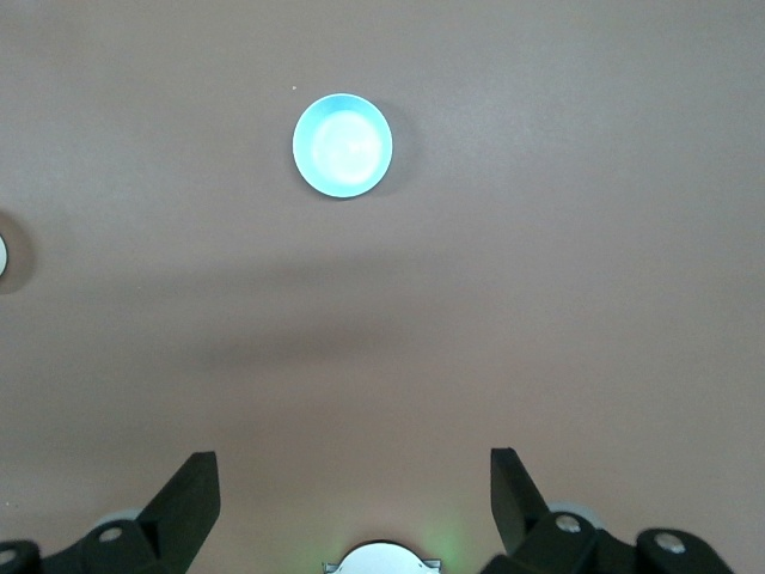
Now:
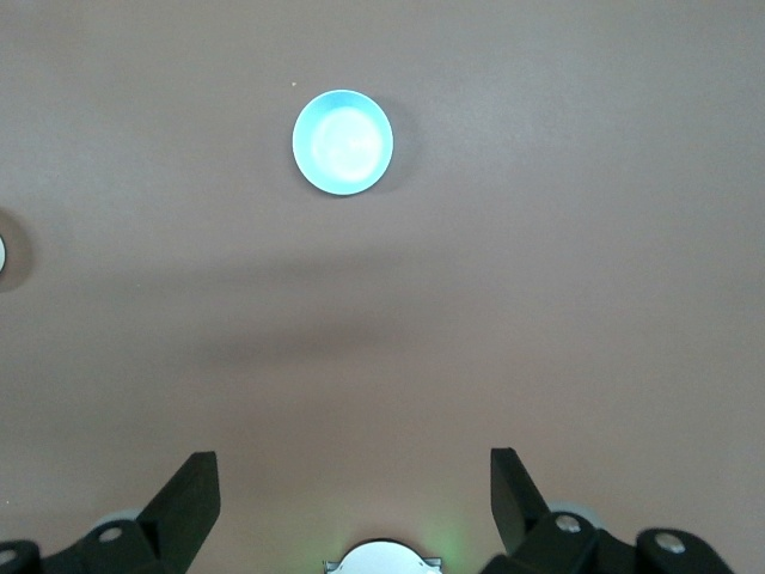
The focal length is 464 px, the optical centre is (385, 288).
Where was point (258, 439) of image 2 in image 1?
[258, 440]
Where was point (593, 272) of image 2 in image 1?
[591, 274]
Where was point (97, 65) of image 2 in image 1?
[99, 68]
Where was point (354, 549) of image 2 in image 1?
[353, 551]
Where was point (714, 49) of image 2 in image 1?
[710, 54]
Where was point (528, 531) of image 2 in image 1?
on the gripper
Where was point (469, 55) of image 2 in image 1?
[467, 59]
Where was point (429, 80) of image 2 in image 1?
[428, 84]
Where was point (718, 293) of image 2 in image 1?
[716, 295]
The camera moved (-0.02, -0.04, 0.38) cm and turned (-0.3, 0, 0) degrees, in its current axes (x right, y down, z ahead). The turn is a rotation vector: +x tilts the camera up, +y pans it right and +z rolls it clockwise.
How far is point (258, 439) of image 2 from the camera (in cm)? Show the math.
In image 1: (258, 440)
Lens distortion: small
Without the rotation = (258, 440) rotated by (0.3, 0, 0) degrees = (258, 437)
Parallax in y = 437 - 439 = -2 px, too small to triangulate
Depth ≈ 68.8 cm
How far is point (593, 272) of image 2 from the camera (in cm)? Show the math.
In image 1: (591, 274)
Lens distortion: small
Without the rotation = (591, 274) rotated by (0.3, 0, 0) degrees = (591, 272)
Parallax in x = 591 - 593 = -2 px, too small to triangulate
Depth ≈ 61.1 cm
